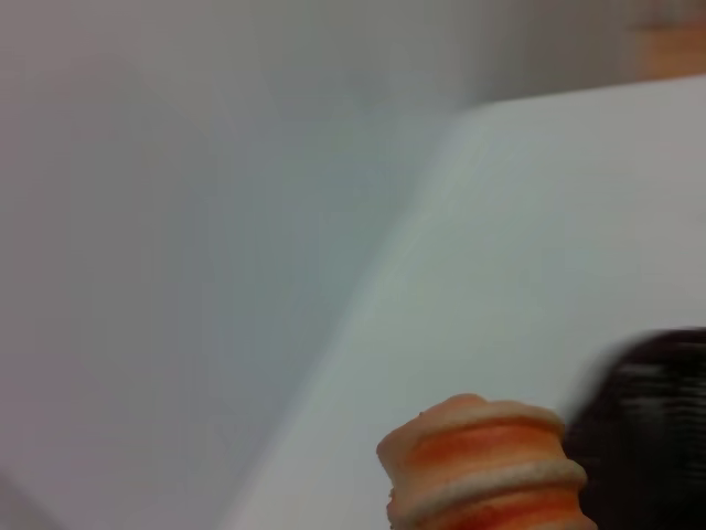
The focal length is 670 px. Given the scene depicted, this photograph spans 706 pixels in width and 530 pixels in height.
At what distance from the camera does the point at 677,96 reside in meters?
0.648

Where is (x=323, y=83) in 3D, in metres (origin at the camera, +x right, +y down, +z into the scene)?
(-0.018, -0.149, 0.545)

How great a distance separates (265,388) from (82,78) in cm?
25.3

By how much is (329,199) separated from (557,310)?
0.203m

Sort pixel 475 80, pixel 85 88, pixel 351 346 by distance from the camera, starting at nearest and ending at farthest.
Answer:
pixel 85 88 < pixel 351 346 < pixel 475 80

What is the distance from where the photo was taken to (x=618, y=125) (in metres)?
0.654

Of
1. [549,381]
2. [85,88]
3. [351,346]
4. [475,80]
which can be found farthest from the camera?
[475,80]

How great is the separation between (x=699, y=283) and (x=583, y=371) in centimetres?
10.7

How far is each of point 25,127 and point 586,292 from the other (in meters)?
0.396

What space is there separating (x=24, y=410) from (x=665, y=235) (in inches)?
18.09

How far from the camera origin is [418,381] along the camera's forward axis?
0.516 metres

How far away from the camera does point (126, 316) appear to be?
0.405 m

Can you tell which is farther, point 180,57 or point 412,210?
point 412,210

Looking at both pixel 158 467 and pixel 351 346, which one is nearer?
pixel 158 467

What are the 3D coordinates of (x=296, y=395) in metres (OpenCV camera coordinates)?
(-0.040, 0.103, 0.539)

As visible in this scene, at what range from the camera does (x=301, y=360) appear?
0.544 meters

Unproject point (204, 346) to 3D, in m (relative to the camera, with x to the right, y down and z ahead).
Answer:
(-0.096, 0.053, 0.458)

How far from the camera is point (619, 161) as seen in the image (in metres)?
0.612

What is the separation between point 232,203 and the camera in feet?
1.544

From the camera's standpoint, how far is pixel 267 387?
512 millimetres

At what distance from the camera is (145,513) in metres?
0.423

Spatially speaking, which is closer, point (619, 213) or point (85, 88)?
point (85, 88)

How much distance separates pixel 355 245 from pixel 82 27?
294 millimetres
